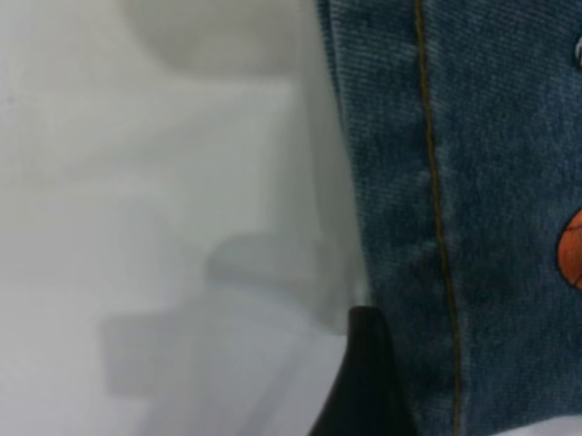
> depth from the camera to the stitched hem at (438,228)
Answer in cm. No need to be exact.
11 cm
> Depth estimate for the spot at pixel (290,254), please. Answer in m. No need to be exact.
0.13 m
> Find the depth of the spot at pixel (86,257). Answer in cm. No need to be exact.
13 cm
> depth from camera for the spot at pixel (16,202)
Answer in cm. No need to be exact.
12 cm
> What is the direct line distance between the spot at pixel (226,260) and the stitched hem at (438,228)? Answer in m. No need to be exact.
0.05 m
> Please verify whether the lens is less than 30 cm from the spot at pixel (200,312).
yes
